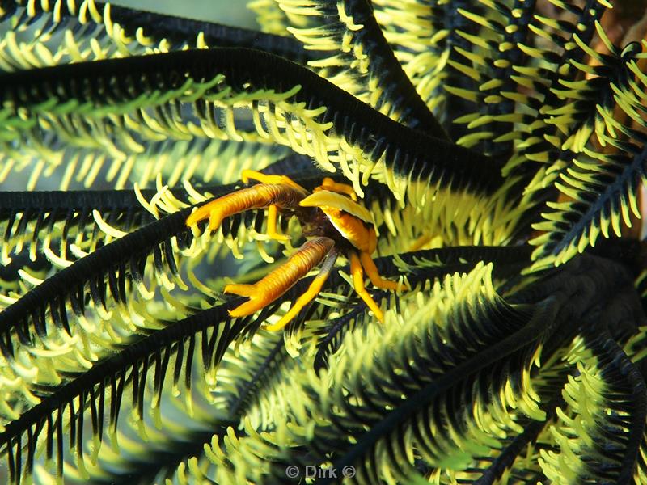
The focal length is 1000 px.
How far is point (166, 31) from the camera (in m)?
0.145
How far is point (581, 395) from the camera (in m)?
0.117
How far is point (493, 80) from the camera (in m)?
0.144
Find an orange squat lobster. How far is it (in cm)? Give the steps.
Pixel: (322, 242)
Opposite edges: (202, 205), (404, 286)
Apparent span = sqrt((404 - 202)^2 + (286 - 205)^2) = 218 px
Real span: about 2.7 cm
Depth = focal length * real span / apparent span = 1000 * 2.7 / 218 = 12.4 cm
